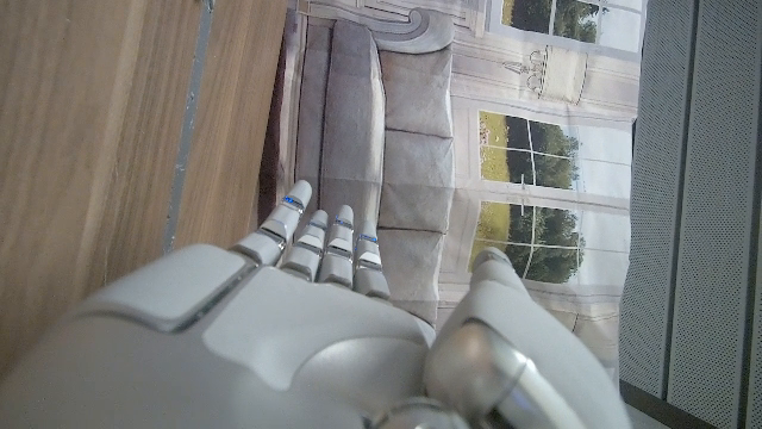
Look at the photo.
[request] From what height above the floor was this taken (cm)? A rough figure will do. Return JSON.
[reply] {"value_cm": 14}
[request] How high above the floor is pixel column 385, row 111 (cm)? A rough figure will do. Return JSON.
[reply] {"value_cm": 22}
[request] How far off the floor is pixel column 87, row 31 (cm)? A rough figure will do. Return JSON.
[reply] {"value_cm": 0}
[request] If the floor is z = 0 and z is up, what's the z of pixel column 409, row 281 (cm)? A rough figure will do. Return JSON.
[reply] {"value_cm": 33}
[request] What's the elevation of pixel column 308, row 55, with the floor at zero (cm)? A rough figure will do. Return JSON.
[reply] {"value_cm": 6}
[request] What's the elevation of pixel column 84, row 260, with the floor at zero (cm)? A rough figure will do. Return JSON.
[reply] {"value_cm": 0}
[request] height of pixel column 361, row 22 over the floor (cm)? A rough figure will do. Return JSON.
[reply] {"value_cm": 15}
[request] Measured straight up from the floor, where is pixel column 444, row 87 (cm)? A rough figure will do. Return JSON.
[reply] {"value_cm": 35}
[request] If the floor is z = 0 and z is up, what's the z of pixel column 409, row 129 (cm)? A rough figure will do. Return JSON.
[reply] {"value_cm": 28}
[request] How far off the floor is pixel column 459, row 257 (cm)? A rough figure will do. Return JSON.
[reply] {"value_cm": 44}
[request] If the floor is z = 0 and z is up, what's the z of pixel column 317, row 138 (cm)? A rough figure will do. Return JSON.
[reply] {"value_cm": 10}
